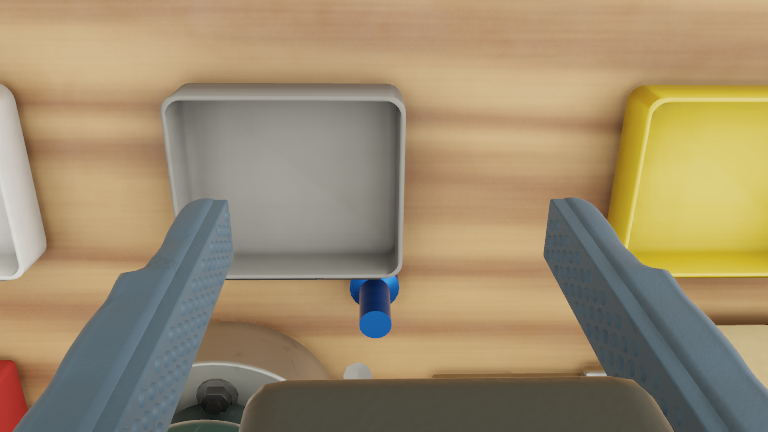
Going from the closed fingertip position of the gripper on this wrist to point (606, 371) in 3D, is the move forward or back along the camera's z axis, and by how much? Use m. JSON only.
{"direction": "back", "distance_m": 0.041}

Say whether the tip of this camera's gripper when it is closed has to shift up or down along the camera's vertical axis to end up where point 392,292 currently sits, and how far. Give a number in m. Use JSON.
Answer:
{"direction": "down", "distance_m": 0.046}

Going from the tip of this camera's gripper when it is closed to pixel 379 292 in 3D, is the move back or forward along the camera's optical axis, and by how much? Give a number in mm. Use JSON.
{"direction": "forward", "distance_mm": 228}

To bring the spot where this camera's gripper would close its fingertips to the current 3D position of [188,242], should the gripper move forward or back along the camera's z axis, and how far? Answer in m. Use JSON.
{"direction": "back", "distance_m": 0.028}

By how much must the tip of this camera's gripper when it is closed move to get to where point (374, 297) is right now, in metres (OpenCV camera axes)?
(-0.007, 0.046, 0.222)

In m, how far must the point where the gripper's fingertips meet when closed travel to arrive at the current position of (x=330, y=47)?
0.22

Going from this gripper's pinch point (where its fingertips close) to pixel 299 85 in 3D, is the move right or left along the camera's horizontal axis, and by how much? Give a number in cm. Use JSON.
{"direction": "left", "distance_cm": 4.9}

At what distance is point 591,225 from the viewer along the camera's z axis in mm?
150

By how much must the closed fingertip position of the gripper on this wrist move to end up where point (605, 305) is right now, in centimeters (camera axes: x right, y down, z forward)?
(4.2, 1.5, -4.0)

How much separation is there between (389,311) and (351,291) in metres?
0.04

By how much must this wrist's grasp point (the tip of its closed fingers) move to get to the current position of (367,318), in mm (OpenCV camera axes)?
(-11, 56, 210)

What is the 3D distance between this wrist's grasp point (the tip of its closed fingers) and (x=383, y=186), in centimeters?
23.0

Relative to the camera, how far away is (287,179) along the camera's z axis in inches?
15.50

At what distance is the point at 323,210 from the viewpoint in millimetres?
403

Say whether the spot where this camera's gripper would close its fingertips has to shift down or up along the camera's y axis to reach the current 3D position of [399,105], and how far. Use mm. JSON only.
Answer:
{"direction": "up", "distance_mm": 62}

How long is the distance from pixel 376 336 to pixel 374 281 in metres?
0.04

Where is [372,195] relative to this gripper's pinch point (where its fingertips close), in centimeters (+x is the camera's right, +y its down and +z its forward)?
(-0.9, -1.6, 23.1)

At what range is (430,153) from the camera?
394 mm

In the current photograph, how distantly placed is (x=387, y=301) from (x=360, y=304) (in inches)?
0.65

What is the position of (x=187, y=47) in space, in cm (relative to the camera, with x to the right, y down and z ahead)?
(-11.0, -9.4, 36.4)
